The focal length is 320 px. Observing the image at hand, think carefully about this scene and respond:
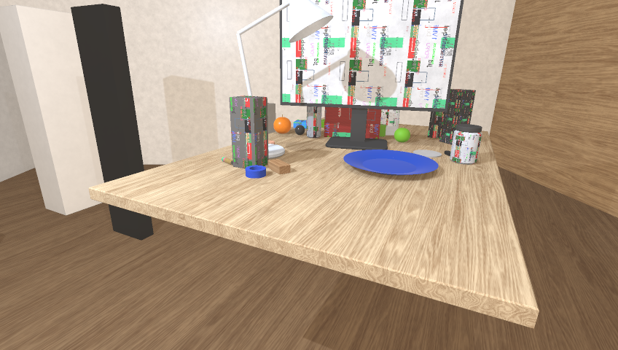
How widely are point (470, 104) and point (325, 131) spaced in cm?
55.4

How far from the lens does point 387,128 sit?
137.6 centimetres

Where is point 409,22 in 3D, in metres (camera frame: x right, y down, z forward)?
(0.327, -0.495, 1.037)

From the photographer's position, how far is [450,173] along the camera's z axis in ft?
2.860

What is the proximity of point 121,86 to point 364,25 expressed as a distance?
165.8 centimetres

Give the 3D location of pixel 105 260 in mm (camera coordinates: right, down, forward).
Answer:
(-1319, 554, 2071)

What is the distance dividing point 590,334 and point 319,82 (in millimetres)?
1779

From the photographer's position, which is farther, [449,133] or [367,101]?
[449,133]

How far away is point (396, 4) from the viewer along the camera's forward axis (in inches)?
40.54

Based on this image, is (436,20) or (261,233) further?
(436,20)

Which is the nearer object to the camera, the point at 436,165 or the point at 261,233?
the point at 261,233

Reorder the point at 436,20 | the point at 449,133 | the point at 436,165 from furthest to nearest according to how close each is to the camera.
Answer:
the point at 449,133 → the point at 436,20 → the point at 436,165

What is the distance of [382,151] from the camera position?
1.034 meters

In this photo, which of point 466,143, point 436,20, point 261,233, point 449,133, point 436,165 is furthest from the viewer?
point 449,133

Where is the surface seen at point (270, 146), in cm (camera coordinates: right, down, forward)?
(-12.8, -9.6, 106.8)

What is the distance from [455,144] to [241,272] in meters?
1.497

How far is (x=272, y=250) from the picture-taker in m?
0.532

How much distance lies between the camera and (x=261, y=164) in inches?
35.15

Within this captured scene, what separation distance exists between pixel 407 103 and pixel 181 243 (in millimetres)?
1877

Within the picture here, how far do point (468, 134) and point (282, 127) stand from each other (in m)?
0.705

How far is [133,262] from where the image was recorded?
2.054 metres

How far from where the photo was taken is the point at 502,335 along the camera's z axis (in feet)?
5.047

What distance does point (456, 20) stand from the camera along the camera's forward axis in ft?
3.307
